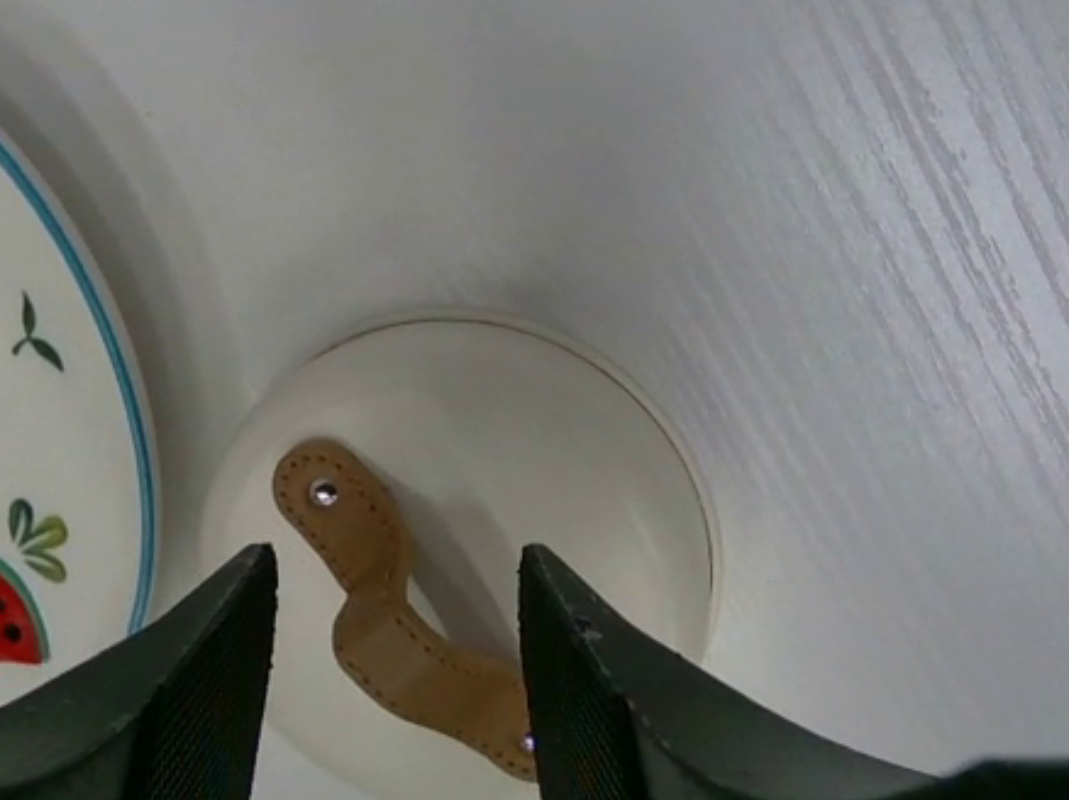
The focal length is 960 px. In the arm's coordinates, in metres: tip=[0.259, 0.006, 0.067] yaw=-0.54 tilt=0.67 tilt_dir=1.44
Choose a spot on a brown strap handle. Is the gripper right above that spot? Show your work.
Brown strap handle: pixel (367, 603)
Spot straight below the gripper: (439, 499)
Error right in the picture ~ -0.009 m
Error up in the picture ~ -0.016 m
Picture right, in the arm's axes = (cos(yaw), sin(yaw)) = (cos(-0.54), sin(-0.54)) = (0.858, -0.514)
Picture up, in the arm's axes = (-sin(yaw), cos(yaw)) = (0.514, 0.858)
Move = error right * picture right + error up * picture up = -0.009 * (0.858, -0.514) + (-0.016) * (0.514, 0.858) = (-0.016, -0.009) m
New position = tip + move = (0.259, 0.006) + (-0.016, -0.009) = (0.243, -0.003) m
Length of the move = sqrt((-0.016)**2 + (-0.009)**2) = 0.018 m
Lined up (within 0.02 m)? 0.018 < 0.02, so yes
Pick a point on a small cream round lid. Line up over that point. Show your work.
Small cream round lid: pixel (599, 471)
Spot straight below the gripper: (439, 499)
Error right in the picture ~ 0.028 m
Error up in the picture ~ 0.008 m
Picture right, in the arm's axes = (cos(yaw), sin(yaw)) = (cos(-0.54), sin(-0.54)) = (0.858, -0.514)
Picture up, in the arm's axes = (-sin(yaw), cos(yaw)) = (0.514, 0.858)
Move = error right * picture right + error up * picture up = 0.028 * (0.858, -0.514) + 0.008 * (0.514, 0.858) = (0.028, -0.008) m
New position = tip + move = (0.259, 0.006) + (0.028, -0.008) = (0.287, -0.002) m
Length of the move = sqrt(0.028**2 + (-0.008)**2) = 0.029 m
Already lined up (within 0.02 m)? 0.029 >= 0.02, so no
